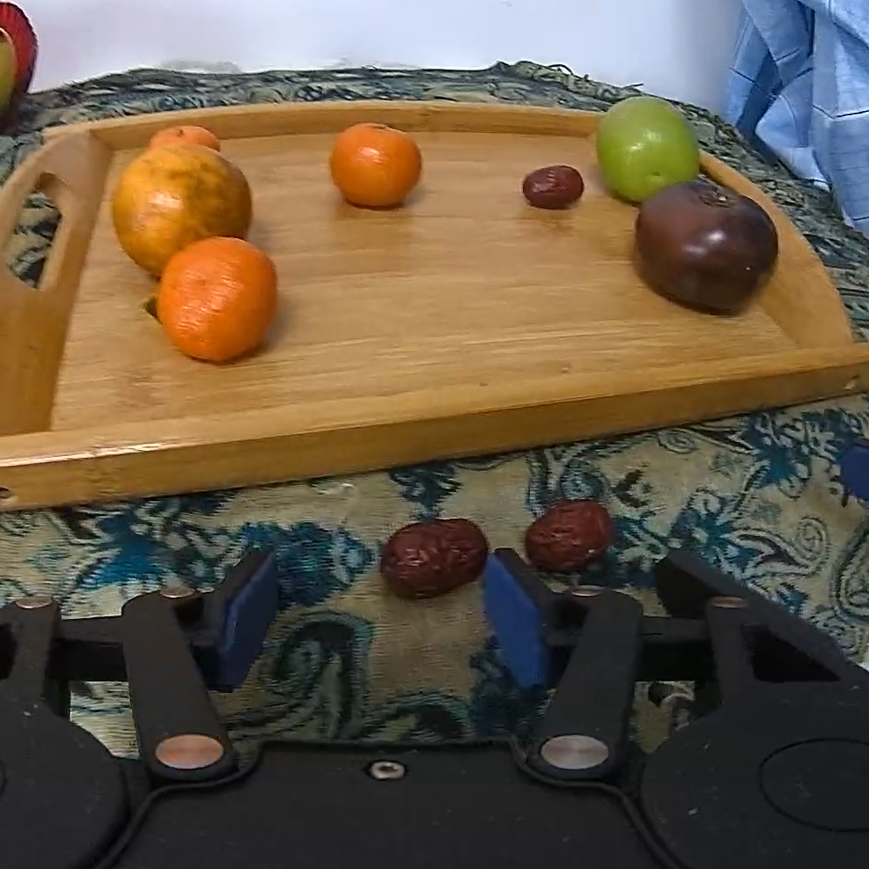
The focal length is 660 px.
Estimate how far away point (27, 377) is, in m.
0.187
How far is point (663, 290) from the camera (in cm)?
25.8
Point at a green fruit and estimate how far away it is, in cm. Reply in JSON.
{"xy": [645, 147], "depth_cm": 29.8}
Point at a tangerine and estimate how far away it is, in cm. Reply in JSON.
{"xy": [377, 163], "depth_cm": 27.4}
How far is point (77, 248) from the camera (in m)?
0.250
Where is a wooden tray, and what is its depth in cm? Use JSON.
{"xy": [460, 322], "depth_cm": 23.9}
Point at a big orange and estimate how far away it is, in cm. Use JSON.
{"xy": [180, 195], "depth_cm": 21.3}
